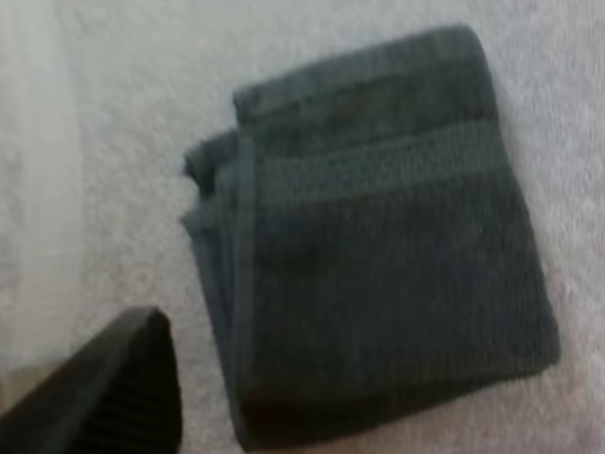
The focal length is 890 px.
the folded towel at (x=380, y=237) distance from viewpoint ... 39.3 centimetres
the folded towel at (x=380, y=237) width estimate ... 15.2 centimetres
